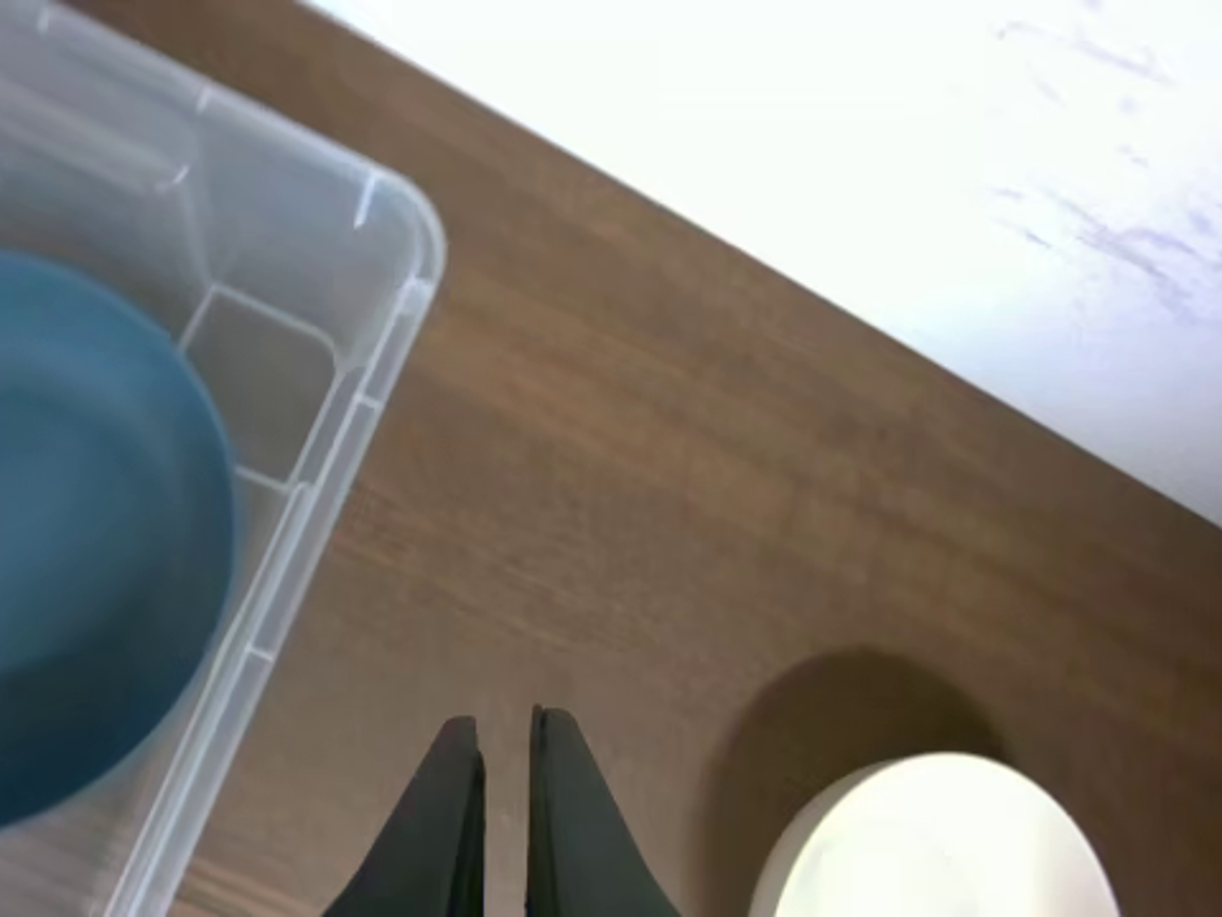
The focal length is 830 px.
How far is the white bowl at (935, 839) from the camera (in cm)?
43.6
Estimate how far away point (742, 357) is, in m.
0.45
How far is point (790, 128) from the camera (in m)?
0.37
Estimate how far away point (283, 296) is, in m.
0.37
